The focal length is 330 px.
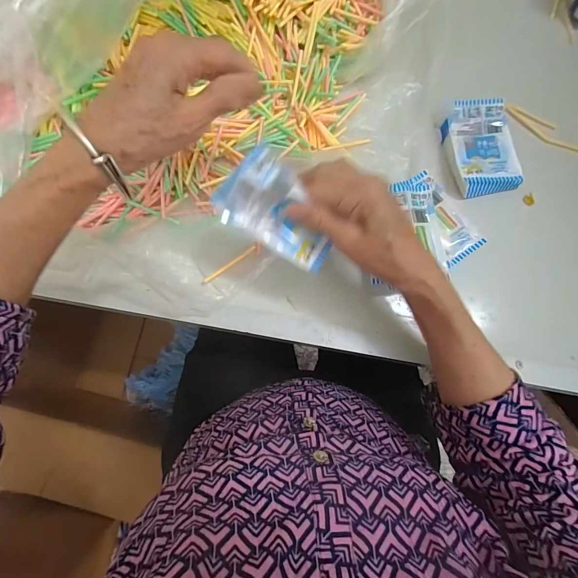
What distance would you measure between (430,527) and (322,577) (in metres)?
0.086

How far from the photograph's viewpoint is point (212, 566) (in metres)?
0.186

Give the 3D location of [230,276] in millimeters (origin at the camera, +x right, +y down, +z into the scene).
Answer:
(-61, -13, 348)

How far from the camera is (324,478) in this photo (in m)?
0.253

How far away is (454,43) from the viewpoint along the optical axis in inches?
15.53

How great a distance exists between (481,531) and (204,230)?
350 mm

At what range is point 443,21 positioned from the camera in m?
0.384

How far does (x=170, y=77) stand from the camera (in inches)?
7.79

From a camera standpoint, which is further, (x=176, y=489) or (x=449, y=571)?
(x=176, y=489)

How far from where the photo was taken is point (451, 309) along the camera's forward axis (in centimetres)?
25.2

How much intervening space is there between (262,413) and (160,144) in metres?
0.273

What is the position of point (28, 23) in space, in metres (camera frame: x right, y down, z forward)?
(-0.235, -0.239, 0.299)

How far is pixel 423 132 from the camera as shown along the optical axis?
38.1 cm

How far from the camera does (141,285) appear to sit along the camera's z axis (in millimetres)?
337

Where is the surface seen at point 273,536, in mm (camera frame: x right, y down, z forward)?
(-10, 153, 206)

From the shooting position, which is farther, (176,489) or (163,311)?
(163,311)

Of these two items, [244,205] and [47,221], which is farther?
[244,205]

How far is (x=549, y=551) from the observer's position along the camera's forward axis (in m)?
0.214

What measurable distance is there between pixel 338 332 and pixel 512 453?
173 millimetres

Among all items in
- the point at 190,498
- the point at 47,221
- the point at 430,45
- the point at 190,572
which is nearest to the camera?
the point at 190,572

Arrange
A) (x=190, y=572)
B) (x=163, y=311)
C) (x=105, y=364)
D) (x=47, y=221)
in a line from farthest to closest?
1. (x=105, y=364)
2. (x=163, y=311)
3. (x=47, y=221)
4. (x=190, y=572)

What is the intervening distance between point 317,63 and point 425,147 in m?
0.154

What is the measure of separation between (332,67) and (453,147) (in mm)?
163
